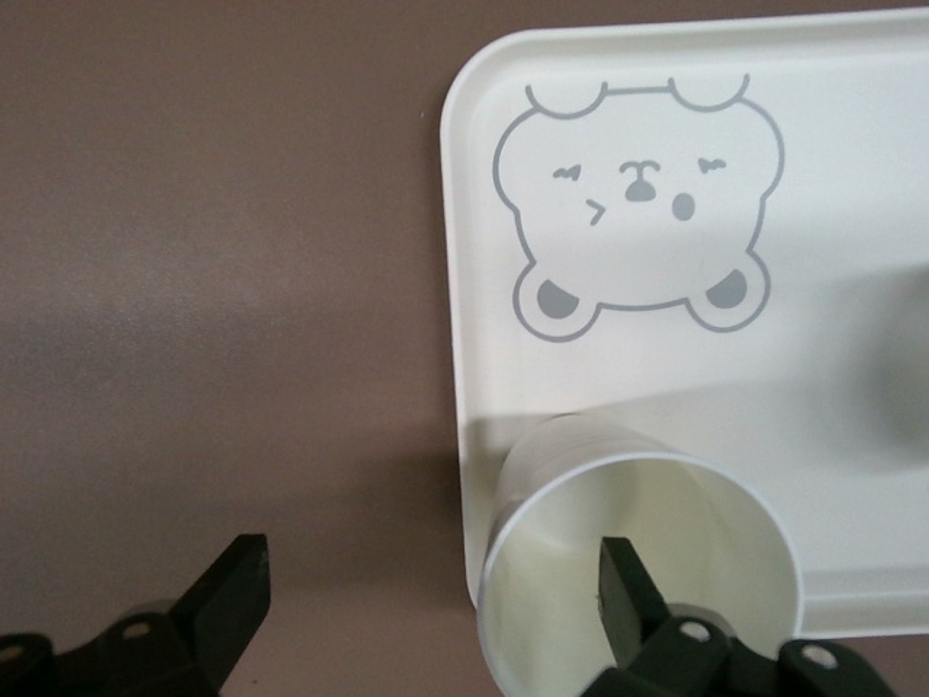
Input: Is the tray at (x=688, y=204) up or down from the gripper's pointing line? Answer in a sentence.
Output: In the gripper's own frame, pointing straight at the tray at (x=688, y=204) requires the gripper to move up.
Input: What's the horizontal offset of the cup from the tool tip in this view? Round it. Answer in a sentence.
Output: The sideways correction needed to align the end effector with the cup is 0.04 metres to the right.
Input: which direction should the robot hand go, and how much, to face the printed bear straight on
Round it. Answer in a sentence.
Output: Getting the TCP in line with the printed bear takes 0.07 metres to the right and 0.12 metres up.
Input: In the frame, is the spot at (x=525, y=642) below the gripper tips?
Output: Yes.
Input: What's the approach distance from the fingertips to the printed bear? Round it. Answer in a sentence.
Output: The printed bear lies ahead of the gripper tips, along the gripper axis, by 0.05 metres.
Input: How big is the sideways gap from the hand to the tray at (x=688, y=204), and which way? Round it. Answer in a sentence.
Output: The side offset from the fingertips to the tray works out to 0.09 metres to the right.
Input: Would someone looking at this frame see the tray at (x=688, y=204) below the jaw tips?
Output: No.
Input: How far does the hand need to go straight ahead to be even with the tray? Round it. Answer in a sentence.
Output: Moving straight along its axis, the tool tip reaches the level of the tray after 0.05 metres.
